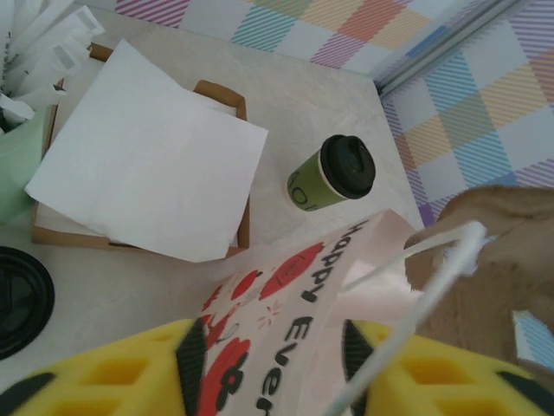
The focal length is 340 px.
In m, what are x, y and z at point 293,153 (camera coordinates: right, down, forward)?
(0.035, -0.090, 0.553)

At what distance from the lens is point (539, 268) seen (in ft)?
0.37

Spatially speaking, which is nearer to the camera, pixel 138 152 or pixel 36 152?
pixel 36 152

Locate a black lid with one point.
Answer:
(333, 173)

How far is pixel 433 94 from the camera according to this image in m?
0.74

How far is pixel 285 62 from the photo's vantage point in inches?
24.22

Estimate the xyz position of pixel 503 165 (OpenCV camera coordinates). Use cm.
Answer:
(44.4, -8.3, 64.5)

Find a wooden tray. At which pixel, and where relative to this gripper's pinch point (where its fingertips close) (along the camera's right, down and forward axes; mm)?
(65, 237), offset (-188, -10, 212)

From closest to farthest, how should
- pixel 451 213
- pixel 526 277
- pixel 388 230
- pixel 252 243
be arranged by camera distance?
1. pixel 526 277
2. pixel 451 213
3. pixel 388 230
4. pixel 252 243

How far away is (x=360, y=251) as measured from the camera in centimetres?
18.6

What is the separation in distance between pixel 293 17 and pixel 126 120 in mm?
338

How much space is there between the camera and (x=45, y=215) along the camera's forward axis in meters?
0.29

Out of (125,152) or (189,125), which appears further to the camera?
(189,125)

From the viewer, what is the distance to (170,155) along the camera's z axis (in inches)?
14.96

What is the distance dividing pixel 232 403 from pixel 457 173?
0.70 m

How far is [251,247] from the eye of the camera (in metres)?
0.45

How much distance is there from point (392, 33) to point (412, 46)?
87 mm

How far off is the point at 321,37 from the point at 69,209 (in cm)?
50.7

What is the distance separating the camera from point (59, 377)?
0.06m
